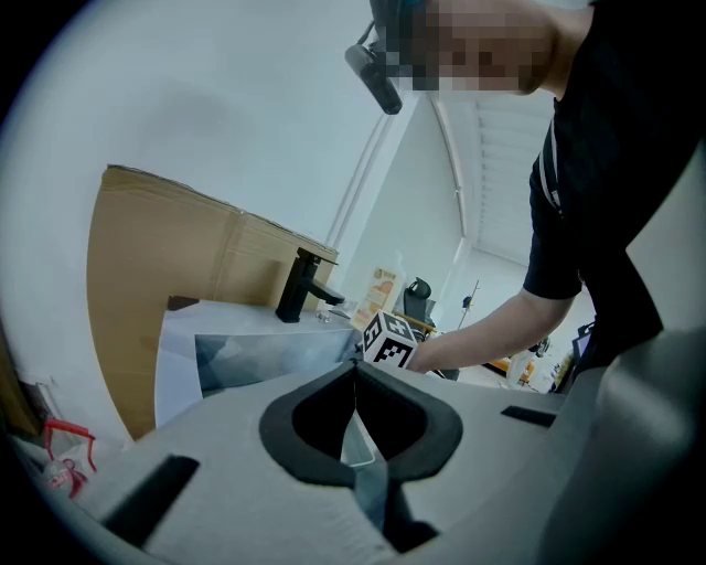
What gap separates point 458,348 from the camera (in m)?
0.24

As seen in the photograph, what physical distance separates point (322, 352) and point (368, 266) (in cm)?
83.4

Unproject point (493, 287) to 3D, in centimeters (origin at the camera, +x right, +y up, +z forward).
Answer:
(361.2, -16.5, 348.1)

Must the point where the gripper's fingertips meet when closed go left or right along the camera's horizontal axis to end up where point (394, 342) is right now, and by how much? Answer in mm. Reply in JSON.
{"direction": "right", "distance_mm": 54}

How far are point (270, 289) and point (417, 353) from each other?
371 mm

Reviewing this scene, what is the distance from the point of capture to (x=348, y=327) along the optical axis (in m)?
0.49

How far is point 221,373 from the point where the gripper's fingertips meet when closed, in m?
0.32

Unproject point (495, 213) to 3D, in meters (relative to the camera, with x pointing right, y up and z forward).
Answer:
(3.017, 1.419, 2.694)

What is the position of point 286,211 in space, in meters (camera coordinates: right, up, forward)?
(-0.171, 0.182, 0.397)

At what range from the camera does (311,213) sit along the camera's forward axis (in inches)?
17.92

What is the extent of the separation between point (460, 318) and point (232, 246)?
4576mm

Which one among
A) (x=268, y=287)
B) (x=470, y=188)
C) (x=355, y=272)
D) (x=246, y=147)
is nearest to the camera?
(x=246, y=147)

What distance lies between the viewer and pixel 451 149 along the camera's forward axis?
1.56m

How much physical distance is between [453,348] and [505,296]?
4.81 meters

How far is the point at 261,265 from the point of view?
0.37 m

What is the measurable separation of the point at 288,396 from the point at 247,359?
29.4 cm

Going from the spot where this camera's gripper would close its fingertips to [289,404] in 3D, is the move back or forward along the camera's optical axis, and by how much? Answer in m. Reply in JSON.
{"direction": "back", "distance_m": 0.051}

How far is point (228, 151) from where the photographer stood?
9.64 inches

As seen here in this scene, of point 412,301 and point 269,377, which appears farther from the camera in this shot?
point 412,301

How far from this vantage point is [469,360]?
0.755 ft

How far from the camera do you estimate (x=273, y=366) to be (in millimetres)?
332

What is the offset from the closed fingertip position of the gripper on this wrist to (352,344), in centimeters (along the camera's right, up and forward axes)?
(-0.6, -14.9, 39.5)

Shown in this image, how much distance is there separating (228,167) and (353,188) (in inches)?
14.77

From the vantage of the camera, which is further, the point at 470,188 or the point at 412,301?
the point at 470,188

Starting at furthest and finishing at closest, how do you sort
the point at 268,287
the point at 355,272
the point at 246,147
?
the point at 355,272 > the point at 268,287 > the point at 246,147

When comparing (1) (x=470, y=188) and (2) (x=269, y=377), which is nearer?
(2) (x=269, y=377)

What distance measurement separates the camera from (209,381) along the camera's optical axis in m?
0.23
